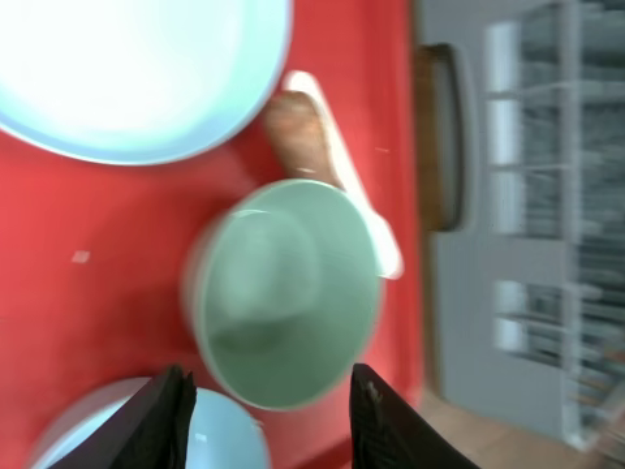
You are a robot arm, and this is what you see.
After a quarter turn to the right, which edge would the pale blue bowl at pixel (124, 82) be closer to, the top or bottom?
top
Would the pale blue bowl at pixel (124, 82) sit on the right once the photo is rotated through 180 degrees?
yes
